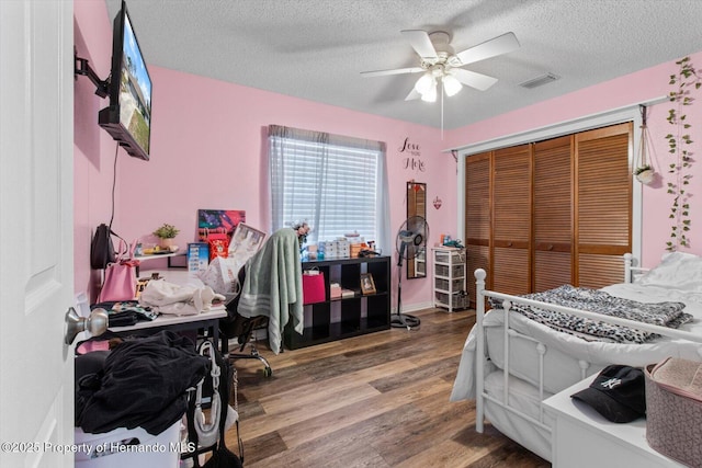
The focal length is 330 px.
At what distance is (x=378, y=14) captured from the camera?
211 centimetres

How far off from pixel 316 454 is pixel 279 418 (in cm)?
40

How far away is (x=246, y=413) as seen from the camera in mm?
2035

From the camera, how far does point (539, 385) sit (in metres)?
1.55

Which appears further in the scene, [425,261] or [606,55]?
[425,261]

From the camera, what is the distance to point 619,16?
84.1 inches

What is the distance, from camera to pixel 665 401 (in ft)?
2.89

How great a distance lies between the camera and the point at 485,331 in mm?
1835

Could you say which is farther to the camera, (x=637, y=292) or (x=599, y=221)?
(x=599, y=221)

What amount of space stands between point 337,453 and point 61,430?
1420mm

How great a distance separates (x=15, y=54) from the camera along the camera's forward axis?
15.7 inches

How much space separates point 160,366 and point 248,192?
251 cm

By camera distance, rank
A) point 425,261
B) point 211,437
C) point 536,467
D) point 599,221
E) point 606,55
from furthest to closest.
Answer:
point 425,261
point 599,221
point 606,55
point 536,467
point 211,437

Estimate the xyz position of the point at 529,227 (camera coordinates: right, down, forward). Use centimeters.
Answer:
(203, -7, 379)

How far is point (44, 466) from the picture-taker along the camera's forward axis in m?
0.47

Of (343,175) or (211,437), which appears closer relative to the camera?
(211,437)

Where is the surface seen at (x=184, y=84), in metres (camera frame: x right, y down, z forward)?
(-1.46, -1.31, 2.92)

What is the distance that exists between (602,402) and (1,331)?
1.45 m

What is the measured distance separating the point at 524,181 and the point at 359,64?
2368 mm

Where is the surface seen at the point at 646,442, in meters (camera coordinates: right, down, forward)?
(0.85, 0.60, 0.95)

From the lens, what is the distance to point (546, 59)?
271 cm

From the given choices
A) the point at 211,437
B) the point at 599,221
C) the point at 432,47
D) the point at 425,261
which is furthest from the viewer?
the point at 425,261

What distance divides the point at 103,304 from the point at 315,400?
1353 millimetres
